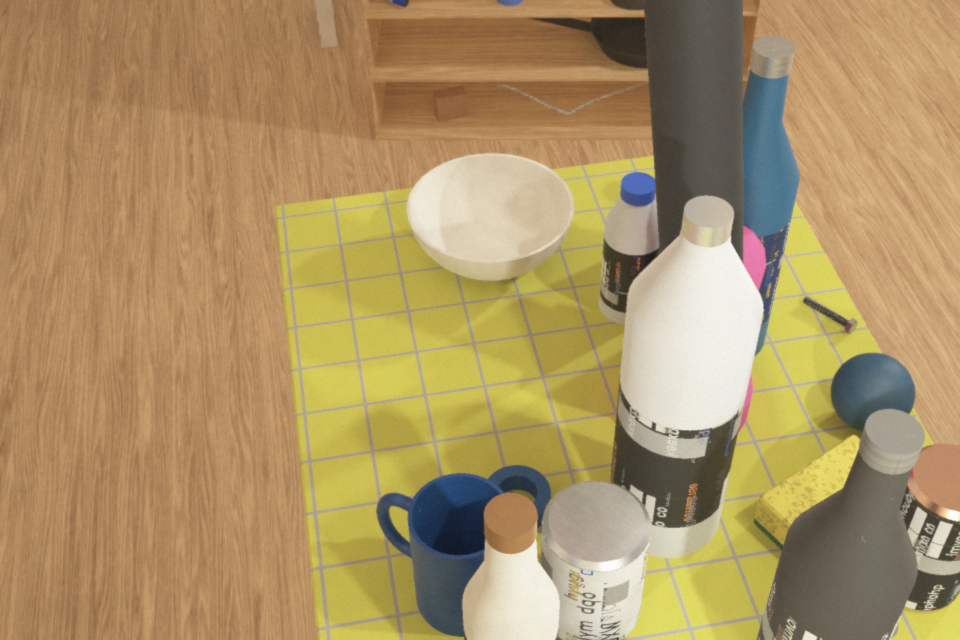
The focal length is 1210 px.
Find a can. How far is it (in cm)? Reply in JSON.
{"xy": [934, 526], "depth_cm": 81.6}
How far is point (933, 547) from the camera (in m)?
0.83
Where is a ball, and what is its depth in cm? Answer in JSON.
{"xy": [870, 388], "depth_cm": 96.2}
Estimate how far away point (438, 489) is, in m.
0.86
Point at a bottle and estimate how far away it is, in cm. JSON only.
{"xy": [685, 379], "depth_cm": 77.8}
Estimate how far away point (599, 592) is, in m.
0.81
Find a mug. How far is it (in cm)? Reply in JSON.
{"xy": [446, 531], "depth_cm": 90.1}
